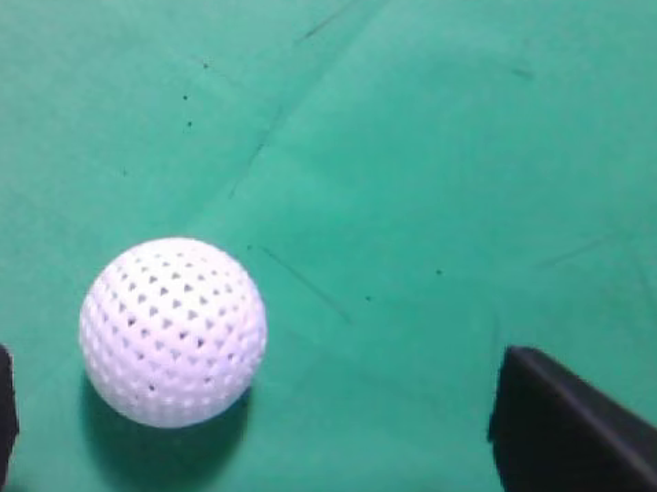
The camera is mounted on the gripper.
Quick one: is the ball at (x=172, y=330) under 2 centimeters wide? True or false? false
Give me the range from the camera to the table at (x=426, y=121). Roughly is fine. 18 centimeters
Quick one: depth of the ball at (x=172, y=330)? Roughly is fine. 12 centimeters
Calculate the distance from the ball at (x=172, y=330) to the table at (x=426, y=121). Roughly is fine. 10 centimeters
